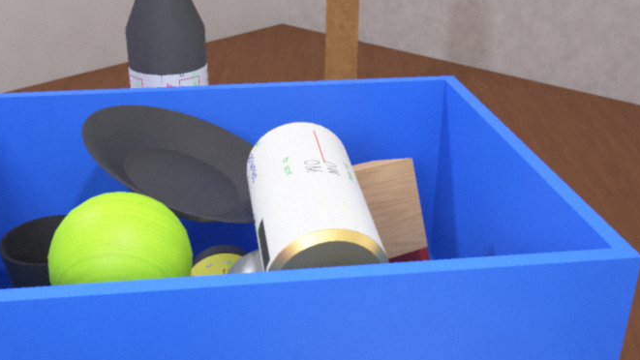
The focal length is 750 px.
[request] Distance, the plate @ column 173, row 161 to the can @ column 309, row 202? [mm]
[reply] Approximately 179 millimetres.
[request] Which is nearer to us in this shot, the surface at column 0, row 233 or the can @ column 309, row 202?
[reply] The can @ column 309, row 202, I think.
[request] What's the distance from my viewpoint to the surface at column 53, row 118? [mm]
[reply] 596 millimetres.
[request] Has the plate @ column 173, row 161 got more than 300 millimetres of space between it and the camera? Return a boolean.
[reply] True
